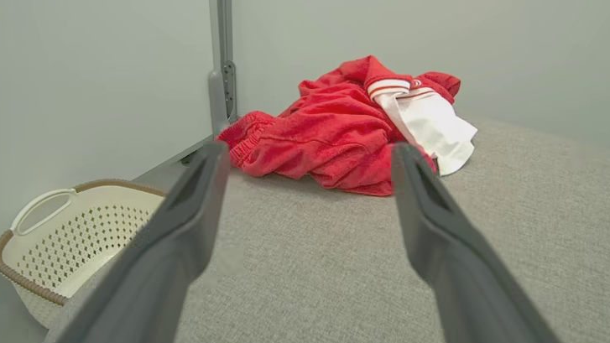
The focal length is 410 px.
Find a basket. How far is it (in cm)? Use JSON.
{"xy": [46, 265], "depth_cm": 70.1}
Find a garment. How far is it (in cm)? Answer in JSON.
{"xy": [340, 140], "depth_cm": 35.3}
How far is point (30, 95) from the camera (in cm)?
64.0
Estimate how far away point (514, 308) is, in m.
0.063
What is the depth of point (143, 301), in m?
0.066
